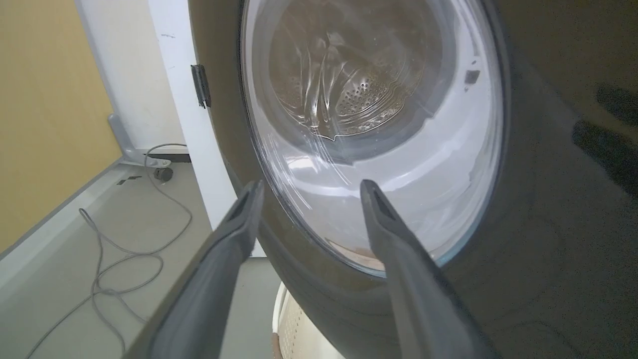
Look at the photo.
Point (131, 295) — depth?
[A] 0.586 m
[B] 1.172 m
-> [A] 0.586 m
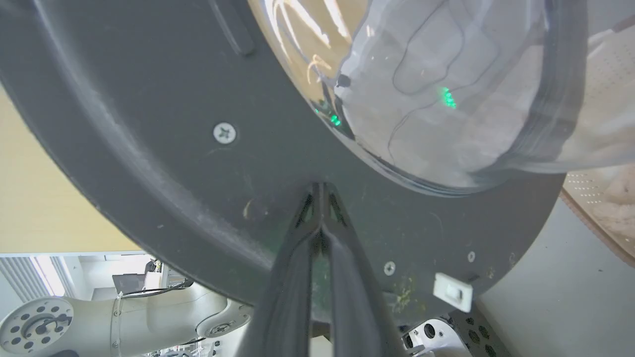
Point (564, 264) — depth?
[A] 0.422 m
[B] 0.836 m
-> [A] 0.422 m
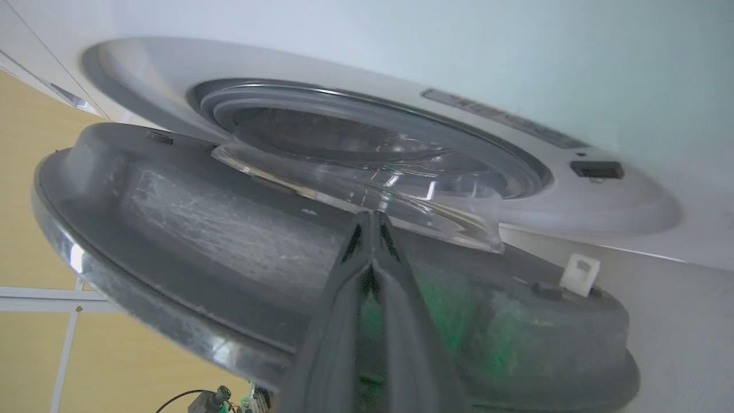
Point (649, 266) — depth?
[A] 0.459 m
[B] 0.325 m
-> [A] 0.459 m
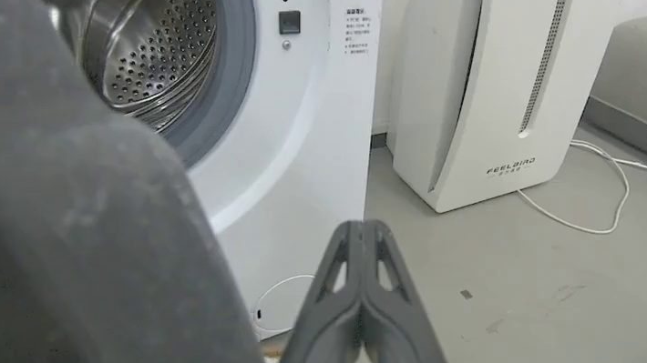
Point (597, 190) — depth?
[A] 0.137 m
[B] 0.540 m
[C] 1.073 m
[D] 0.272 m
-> [C] 1.073 m
